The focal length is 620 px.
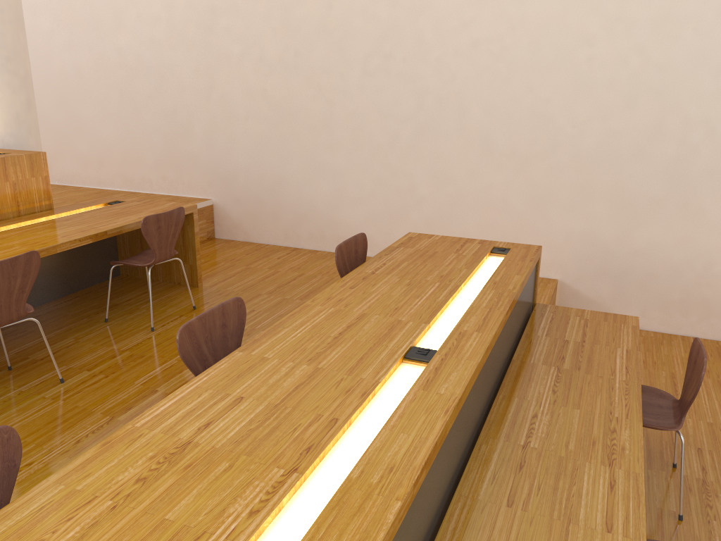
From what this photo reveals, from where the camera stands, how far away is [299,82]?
5202mm

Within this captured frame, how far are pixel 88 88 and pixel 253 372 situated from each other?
5.20 metres

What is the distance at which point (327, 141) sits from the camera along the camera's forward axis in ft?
17.2

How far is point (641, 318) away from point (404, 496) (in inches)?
152

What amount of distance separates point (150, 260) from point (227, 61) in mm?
2335

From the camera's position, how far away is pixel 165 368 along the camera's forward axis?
10.8 feet

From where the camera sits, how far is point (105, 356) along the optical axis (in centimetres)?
342

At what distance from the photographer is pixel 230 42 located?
5.35 meters

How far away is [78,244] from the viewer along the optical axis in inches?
136

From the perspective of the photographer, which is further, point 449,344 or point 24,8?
point 24,8

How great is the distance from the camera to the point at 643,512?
1772 millimetres

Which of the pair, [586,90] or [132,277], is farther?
[132,277]

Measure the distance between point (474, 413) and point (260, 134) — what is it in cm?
399

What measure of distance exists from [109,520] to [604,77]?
419 cm

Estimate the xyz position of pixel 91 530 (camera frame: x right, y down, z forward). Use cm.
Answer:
(-53, 51, 123)

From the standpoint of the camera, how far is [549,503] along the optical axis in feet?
5.93

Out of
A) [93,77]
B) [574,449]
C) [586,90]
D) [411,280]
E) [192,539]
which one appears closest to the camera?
[192,539]

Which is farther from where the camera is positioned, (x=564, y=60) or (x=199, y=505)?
(x=564, y=60)

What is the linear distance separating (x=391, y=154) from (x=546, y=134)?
48.1 inches

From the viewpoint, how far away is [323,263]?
16.9 feet

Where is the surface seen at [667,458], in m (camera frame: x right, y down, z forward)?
(1.51, 0.93, 3.07)

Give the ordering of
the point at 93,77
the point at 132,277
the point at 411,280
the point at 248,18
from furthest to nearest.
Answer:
the point at 93,77, the point at 248,18, the point at 132,277, the point at 411,280

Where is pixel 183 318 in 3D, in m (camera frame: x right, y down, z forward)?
(-1.12, 0.31, 3.95)
